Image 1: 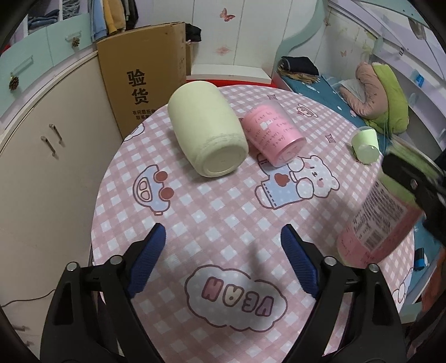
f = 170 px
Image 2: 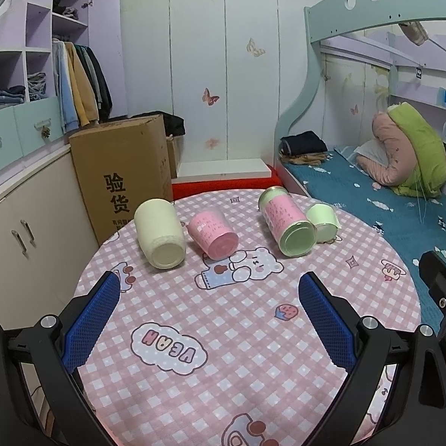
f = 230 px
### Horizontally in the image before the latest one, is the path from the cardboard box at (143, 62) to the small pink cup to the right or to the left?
right

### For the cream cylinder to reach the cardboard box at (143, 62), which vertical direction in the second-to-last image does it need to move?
up

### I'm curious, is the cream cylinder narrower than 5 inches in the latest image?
Yes

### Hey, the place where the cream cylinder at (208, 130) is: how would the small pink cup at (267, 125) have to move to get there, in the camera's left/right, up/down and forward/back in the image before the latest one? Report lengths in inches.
2.6 left, 0.7 down and 1.4 back

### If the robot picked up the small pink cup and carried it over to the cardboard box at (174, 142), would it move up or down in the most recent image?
up

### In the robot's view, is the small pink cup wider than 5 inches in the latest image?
No

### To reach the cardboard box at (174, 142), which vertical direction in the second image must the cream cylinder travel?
up

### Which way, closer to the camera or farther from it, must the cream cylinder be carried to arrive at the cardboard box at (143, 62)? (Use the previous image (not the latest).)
farther

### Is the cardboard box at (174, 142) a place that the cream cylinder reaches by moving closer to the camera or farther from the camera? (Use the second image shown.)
farther

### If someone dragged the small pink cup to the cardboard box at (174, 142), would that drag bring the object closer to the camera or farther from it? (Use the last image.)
farther

